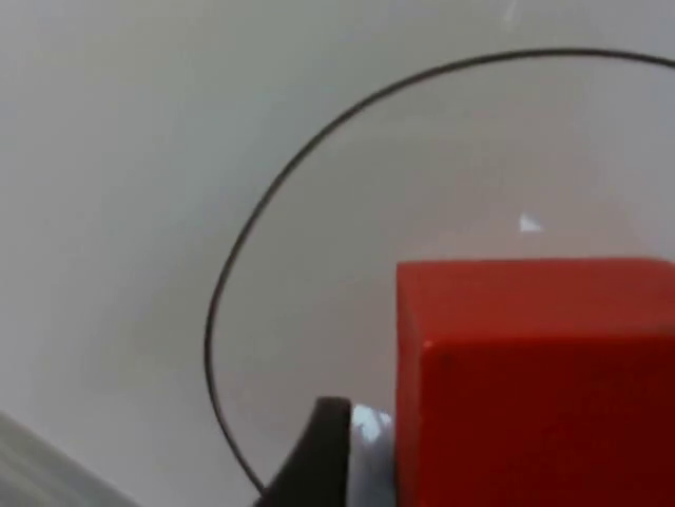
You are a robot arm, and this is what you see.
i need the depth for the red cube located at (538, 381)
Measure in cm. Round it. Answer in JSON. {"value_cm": 7}
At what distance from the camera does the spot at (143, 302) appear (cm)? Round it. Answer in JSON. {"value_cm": 13}
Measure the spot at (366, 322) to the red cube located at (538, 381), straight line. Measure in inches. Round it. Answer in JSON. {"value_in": 2}
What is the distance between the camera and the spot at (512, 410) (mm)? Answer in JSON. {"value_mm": 73}
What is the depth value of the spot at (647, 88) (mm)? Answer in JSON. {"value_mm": 117}
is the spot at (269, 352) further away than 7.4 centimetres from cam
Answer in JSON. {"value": true}
